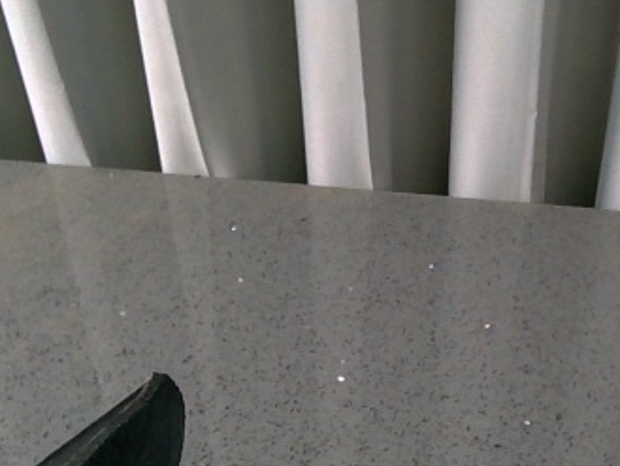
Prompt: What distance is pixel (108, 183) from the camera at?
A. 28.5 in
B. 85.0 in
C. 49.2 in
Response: A. 28.5 in

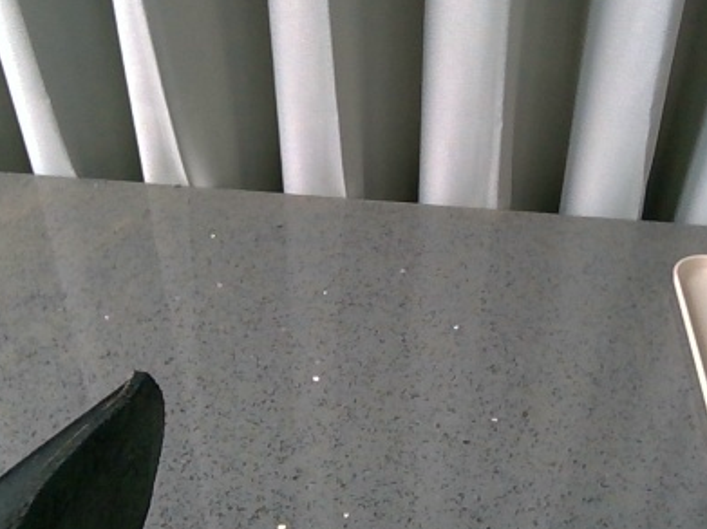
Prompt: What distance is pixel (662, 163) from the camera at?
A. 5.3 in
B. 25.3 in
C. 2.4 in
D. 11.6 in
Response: B. 25.3 in

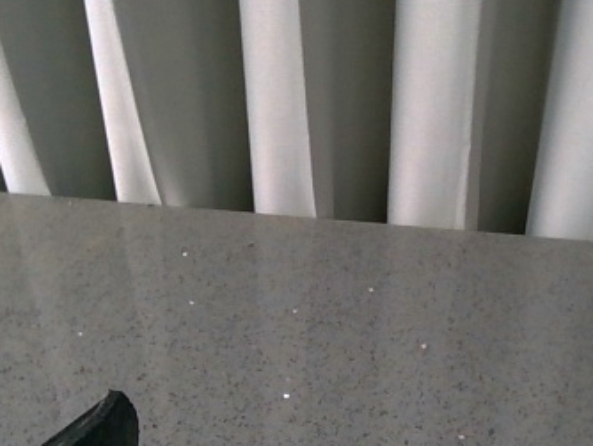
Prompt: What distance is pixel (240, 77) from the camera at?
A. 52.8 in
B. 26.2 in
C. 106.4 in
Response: B. 26.2 in

